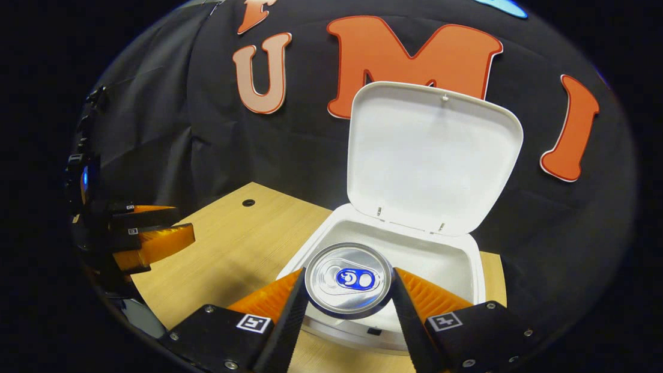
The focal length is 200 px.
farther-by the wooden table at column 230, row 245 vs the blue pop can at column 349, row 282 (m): 0.392
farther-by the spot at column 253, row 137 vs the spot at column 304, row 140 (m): 0.106
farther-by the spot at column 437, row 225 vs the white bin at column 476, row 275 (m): 0.072
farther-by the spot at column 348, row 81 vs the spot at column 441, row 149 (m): 0.162
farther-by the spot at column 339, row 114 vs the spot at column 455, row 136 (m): 0.242
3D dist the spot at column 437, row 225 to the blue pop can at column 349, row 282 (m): 0.170
